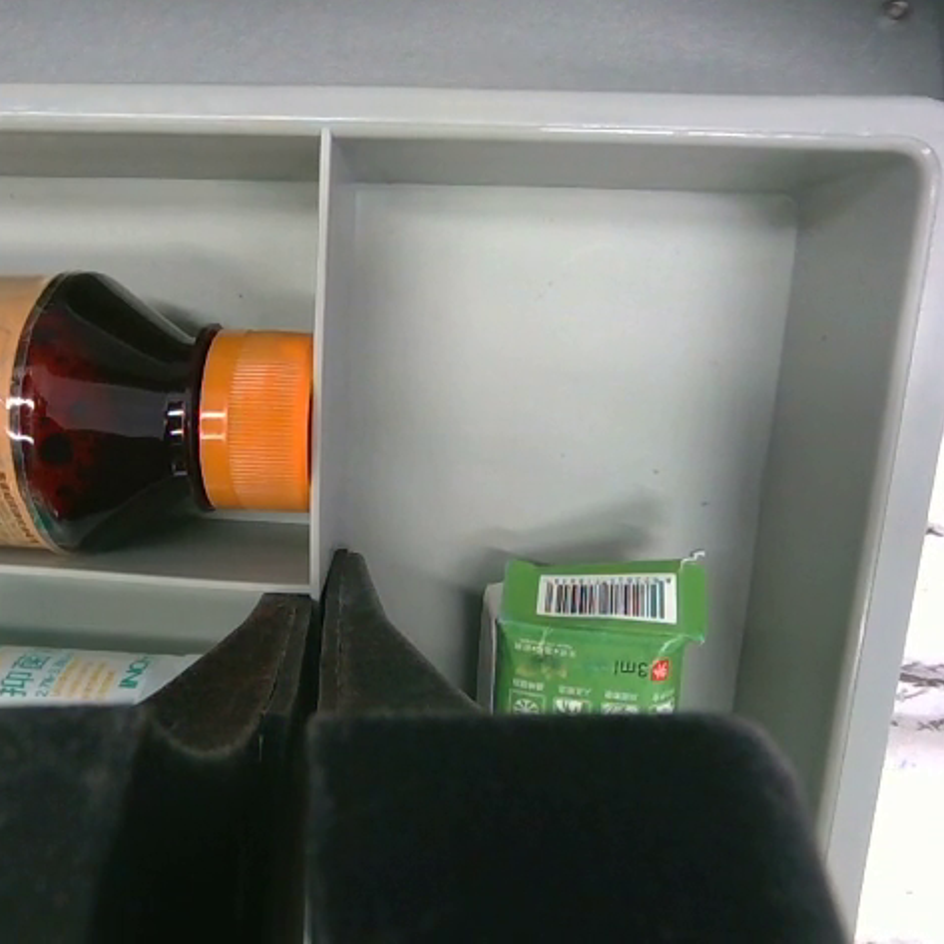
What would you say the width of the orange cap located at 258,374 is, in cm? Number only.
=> 1.5
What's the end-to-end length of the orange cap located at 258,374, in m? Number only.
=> 0.026
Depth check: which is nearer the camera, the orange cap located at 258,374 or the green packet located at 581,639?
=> orange cap
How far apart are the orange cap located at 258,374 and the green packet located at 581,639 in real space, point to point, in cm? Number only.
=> 7.0
